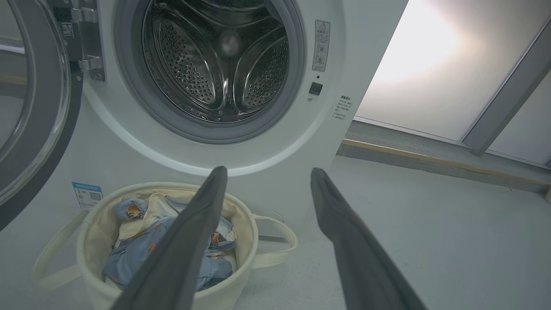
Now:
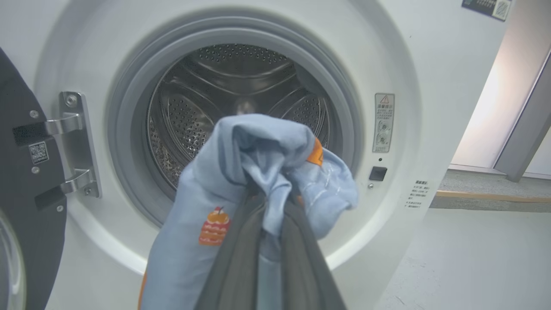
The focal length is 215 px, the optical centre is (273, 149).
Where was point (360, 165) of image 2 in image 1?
[302, 79]
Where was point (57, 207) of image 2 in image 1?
[77, 76]
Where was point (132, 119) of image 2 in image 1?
[132, 18]
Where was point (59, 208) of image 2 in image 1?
[78, 78]
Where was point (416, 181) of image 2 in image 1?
[341, 96]
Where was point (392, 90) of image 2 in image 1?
[328, 19]
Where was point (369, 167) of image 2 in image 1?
[309, 82]
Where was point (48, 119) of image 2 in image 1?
[73, 8]
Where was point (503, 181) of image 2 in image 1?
[466, 153]
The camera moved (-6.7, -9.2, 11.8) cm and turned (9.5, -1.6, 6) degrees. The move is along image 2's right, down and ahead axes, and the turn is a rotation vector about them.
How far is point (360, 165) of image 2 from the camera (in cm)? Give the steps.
Match in image 1: (302, 79)
Lens distortion: small
With the camera's turn undone = (302, 79) rotated by (-9.5, 1.6, -6) degrees = (301, 114)
Parallax in x = 301 - 360 = -59 px
Pixels from centre = 301 - 273 = 28 px
Depth = (focal length * move right - pixels from centre * move ahead) / parallax = (215 * (-6.7) - 28 * 11.8) / (-59) = (-1440.5 - 330.4) / (-59) = -1770.9 / (-59) = 30.0 cm
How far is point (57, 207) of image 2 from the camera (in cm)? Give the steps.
Match in image 1: (77, 76)
Lens distortion: too large to triangulate
Depth ~ 22.9 cm
